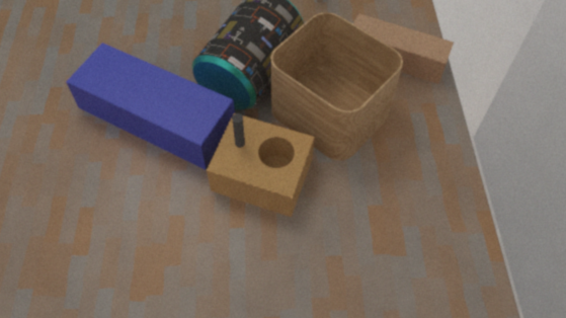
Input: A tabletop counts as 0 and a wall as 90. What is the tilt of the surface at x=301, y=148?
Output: Approx. 0°.
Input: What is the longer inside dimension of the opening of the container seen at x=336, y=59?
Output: Approx. 9.7 cm.
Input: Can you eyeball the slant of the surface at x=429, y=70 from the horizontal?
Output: Approx. 90°.
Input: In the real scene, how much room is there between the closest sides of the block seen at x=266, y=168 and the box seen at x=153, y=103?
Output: Approx. 0.6 cm.
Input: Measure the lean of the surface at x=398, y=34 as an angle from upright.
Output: Approx. 90°.
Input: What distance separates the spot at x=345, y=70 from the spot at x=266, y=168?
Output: Approx. 15.6 cm.
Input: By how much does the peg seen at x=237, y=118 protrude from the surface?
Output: Approx. 4.1 cm.
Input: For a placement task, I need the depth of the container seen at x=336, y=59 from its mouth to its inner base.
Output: Approx. 7.9 cm.
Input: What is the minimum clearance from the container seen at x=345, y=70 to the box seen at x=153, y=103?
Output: Approx. 4.0 cm.
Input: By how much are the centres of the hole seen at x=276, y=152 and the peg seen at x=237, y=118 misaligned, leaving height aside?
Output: Approx. 3.4 cm.
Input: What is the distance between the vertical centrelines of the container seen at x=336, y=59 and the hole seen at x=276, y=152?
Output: Approx. 9.1 cm.
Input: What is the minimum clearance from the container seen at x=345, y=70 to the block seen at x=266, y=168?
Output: Approx. 1.1 cm.
